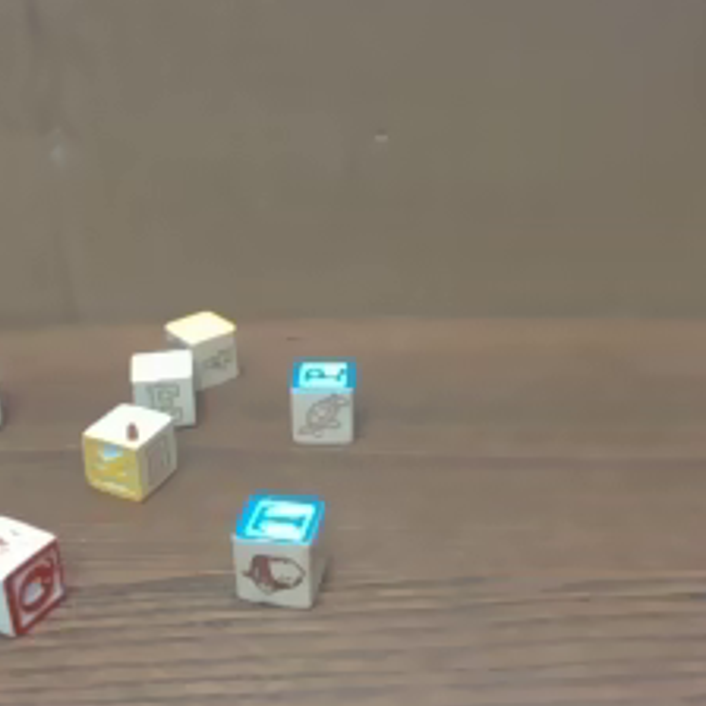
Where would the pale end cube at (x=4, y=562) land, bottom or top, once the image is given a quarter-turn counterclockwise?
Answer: bottom
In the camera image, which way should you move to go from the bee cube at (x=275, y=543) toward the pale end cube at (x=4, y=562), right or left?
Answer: left
